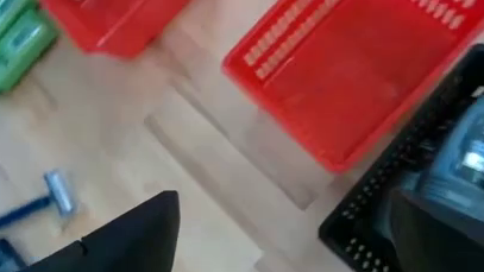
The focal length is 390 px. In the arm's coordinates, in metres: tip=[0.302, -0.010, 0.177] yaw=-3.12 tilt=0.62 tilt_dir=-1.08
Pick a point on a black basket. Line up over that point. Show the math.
Black basket: pixel (363, 228)
Where the gripper would land: (341, 213)
Offset right in the picture ~ 0.010 m
Offset up in the picture ~ -0.010 m
Picture right, in the arm's axes = (cos(yaw), sin(yaw)) = (cos(-3.12), sin(-3.12)) = (-1.000, -0.022)
Picture up, in the arm's axes = (-sin(yaw), cos(yaw)) = (0.022, -1.000)
Move = offset right * picture right + offset up * picture up = 0.010 * (-1.000, -0.022) + (-0.010) * (0.022, -1.000) = (-0.010, 0.010) m
Target = tip + move = (0.302, -0.010) + (-0.010, 0.010) = (0.292, 0.000) m
Length of the move = sqrt((-0.010)**2 + 0.010**2) = 0.014 m
Lined up before the move (within 0.02 m)? 0.014 < 0.02, so yes
